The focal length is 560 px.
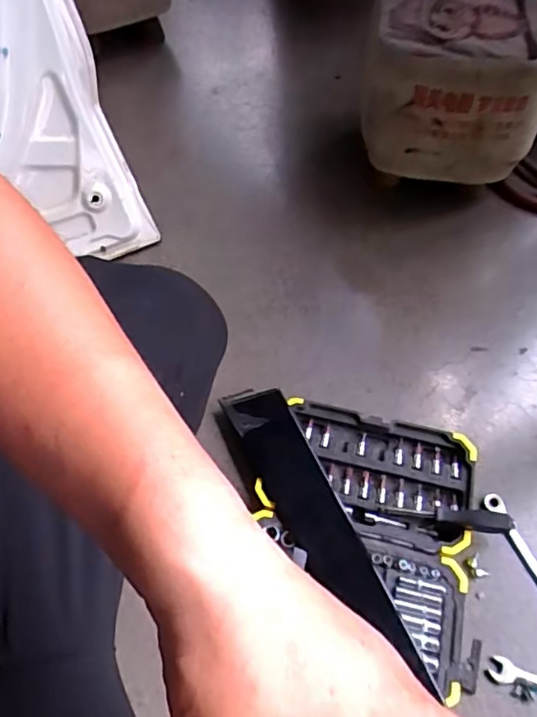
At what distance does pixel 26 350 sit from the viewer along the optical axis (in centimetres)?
20.2

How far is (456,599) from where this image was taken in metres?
0.607

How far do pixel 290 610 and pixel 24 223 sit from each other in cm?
18.2

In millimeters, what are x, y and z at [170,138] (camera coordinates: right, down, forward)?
(-194, -434, 1107)

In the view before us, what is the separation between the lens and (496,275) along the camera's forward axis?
90.1 centimetres

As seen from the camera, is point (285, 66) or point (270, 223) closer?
point (270, 223)

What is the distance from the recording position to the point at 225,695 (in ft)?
0.532

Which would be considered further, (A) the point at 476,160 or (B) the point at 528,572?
(A) the point at 476,160

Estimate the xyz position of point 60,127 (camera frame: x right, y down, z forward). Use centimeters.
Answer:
(-31.2, -34.4, 83.4)

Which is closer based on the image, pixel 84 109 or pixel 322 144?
pixel 84 109

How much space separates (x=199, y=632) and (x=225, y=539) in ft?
0.093

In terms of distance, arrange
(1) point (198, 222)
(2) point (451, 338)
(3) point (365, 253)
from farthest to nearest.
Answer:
(1) point (198, 222)
(3) point (365, 253)
(2) point (451, 338)

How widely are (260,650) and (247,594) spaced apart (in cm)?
1.6

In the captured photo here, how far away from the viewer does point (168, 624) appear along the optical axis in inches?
6.85

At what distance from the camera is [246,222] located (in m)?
1.038

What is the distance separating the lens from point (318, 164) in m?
1.054

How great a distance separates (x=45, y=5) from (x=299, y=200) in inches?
19.14

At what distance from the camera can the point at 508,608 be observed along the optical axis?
0.627 meters

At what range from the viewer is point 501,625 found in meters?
0.617

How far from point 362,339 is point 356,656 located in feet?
2.276

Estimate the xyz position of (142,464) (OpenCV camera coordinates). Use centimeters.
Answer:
(-4.3, 3.6, 18.6)

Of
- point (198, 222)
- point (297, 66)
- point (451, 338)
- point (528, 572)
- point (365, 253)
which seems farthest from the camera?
point (297, 66)

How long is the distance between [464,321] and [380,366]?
0.156 m
